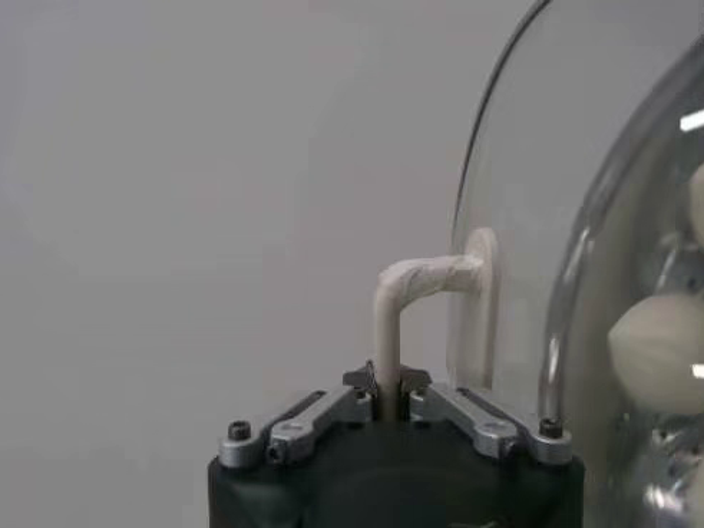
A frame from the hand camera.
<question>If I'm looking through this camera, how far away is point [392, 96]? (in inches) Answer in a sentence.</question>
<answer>Along the camera's viewing axis, point [392, 96] is 22.1 inches out.</answer>
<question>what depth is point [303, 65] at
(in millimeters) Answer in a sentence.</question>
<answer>From the viewpoint of this photo, point [303, 65] is 558 millimeters away.</answer>
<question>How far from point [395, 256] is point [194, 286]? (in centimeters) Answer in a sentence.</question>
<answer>Measured in 3D, the distance from point [194, 286] to point [395, 256] is 22.8 centimeters.</answer>
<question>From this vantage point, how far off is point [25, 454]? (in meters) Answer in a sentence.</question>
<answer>The estimated depth of point [25, 454] from the camera is 0.495 meters.</answer>
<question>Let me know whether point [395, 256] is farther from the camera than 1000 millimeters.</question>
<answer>No</answer>
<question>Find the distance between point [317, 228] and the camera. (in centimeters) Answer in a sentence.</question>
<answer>In this image, the depth of point [317, 228] is roughly 54.2 centimeters.</answer>
